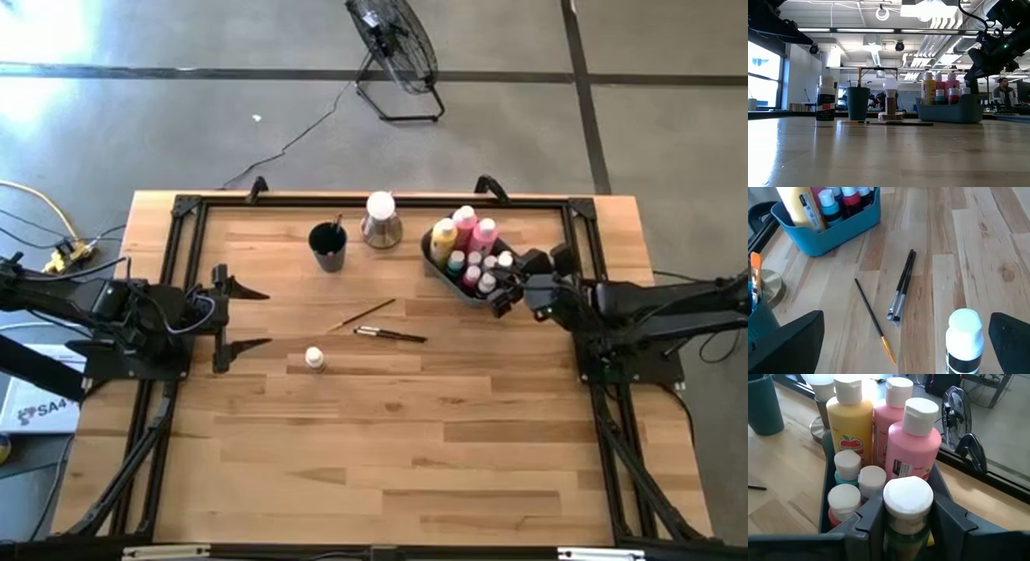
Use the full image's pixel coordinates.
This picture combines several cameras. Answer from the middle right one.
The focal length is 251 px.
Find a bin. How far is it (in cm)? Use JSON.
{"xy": [836, 238], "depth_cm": 48.0}
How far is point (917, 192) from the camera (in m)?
0.607
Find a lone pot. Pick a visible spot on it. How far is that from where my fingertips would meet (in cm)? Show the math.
Where the fingertips would meet: pixel (908, 327), depth ≈ 11.0 cm
Lone pot: pixel (963, 348), depth ≈ 21.7 cm
Ahead = object depth − fingertip depth = 21.7 − 11.0 = 10.7 cm
Right of the fingertips ≈ 5.8 cm
Down from the fingertips ≈ 3.7 cm
Distance = √(ahead² + right² + down²) = √(10.7² + 5.8² + 3.7²) = 12.7 cm
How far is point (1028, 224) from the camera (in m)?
0.444
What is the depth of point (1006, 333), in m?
0.093
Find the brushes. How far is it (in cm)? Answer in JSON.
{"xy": [899, 286], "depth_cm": 38.6}
